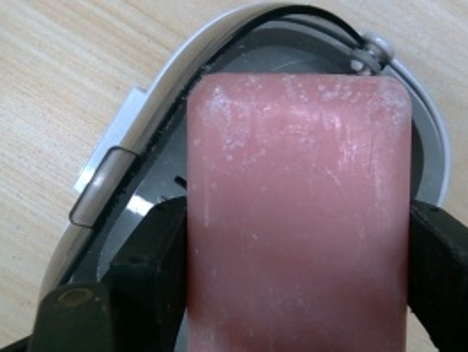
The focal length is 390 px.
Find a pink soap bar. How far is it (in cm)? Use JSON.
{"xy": [299, 137], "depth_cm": 7.6}
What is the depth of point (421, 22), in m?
0.144
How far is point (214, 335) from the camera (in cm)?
8.0
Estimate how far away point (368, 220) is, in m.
0.078
